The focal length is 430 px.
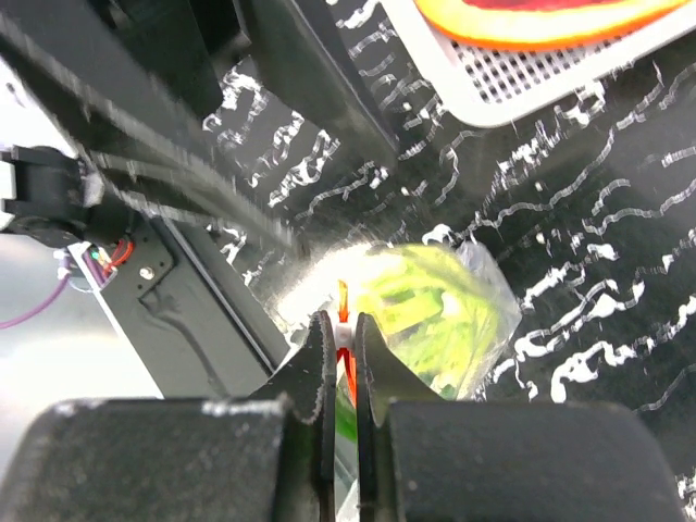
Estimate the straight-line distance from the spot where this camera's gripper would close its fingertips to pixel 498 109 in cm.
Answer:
23.8

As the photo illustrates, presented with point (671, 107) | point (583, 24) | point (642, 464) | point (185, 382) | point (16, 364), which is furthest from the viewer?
point (16, 364)

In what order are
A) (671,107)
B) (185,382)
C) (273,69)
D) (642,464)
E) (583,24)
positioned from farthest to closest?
(185,382) > (671,107) > (583,24) > (273,69) > (642,464)

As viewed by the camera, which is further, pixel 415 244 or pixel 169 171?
pixel 415 244

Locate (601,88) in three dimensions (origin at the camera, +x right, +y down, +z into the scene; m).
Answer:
(0.230, -0.163, 0.389)

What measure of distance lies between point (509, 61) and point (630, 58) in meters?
0.135

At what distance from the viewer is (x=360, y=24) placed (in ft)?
1.526

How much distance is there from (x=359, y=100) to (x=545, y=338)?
0.316 m

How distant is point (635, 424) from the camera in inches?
1.31

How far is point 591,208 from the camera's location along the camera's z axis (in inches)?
15.02

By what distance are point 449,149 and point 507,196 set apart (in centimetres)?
7.4

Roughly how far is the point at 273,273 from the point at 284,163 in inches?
4.85

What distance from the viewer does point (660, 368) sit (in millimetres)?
354

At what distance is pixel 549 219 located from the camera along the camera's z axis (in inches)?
15.39

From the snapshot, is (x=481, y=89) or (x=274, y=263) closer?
(x=481, y=89)

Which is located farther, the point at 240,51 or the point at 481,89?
the point at 481,89

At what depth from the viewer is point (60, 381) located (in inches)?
20.97

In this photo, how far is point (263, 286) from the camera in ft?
1.534

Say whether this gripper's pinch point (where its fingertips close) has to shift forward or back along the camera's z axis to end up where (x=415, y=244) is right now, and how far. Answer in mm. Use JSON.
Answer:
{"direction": "forward", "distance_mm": 266}

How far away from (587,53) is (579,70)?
12.0 centimetres

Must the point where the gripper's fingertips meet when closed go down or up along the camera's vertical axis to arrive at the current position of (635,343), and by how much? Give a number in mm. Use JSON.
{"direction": "down", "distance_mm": 47}

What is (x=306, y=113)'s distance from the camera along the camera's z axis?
0.571ft

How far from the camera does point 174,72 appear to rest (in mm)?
156

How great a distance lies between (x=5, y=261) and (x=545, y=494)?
2.424 ft

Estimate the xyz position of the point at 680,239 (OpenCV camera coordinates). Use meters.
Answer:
(0.280, -0.022, 0.359)

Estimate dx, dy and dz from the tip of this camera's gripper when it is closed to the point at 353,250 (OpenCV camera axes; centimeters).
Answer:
(0.4, -3.5, 29.3)

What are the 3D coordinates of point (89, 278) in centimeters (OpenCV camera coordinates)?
(-33.4, 1.7, 53.7)
